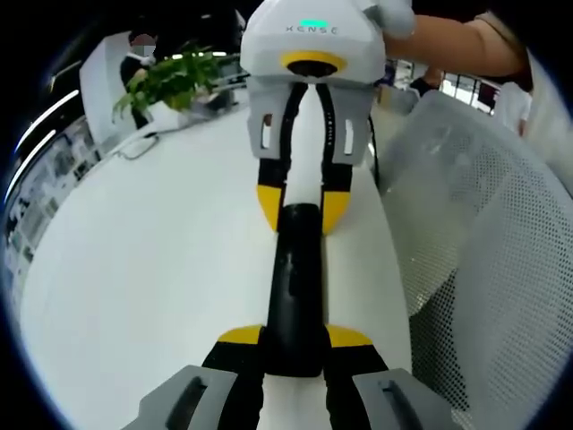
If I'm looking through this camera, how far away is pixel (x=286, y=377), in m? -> around 0.102 m
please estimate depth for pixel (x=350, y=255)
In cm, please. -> around 16.6 cm
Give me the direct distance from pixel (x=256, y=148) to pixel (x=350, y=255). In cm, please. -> around 12.0 cm
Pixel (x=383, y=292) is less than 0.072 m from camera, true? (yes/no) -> no
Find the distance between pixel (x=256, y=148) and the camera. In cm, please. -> around 12.8 cm
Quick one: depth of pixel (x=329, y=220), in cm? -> around 15.7 cm
